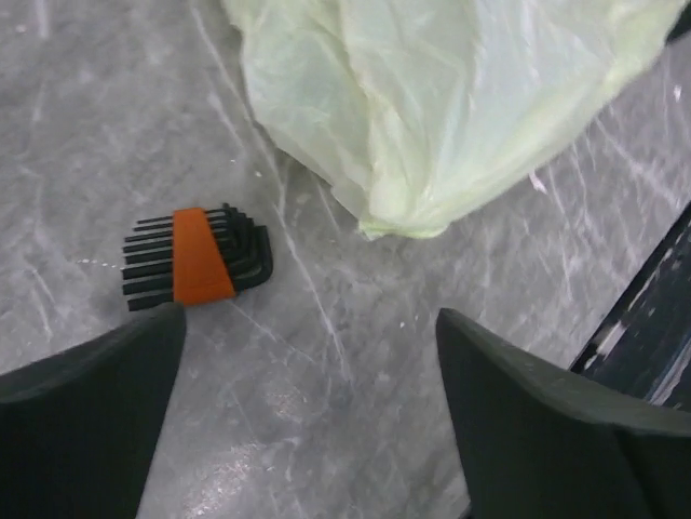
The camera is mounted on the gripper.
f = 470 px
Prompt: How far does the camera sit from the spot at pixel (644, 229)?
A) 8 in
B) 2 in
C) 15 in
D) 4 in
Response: C

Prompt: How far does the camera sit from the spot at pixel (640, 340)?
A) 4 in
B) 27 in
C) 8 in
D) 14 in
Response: D

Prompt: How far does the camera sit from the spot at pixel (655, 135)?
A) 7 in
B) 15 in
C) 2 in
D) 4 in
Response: B

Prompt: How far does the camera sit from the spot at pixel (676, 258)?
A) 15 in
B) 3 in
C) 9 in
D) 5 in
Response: A

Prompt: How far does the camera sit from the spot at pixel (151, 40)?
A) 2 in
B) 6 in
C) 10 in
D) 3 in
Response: C

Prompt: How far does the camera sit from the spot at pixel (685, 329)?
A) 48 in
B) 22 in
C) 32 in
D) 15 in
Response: D

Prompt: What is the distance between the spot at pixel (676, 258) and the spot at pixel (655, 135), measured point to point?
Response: 4 in

